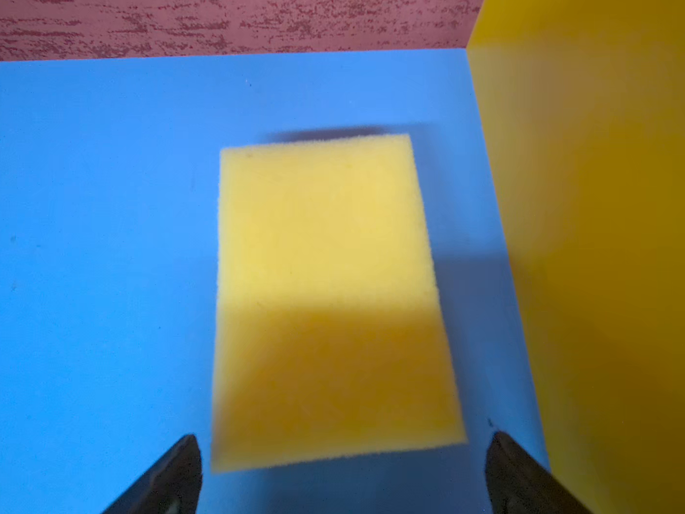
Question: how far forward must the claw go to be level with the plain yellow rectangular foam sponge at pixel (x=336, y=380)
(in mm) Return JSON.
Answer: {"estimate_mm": 9}

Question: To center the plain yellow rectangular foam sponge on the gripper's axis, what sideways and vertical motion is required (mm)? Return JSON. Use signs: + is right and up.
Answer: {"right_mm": -1, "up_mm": 19}

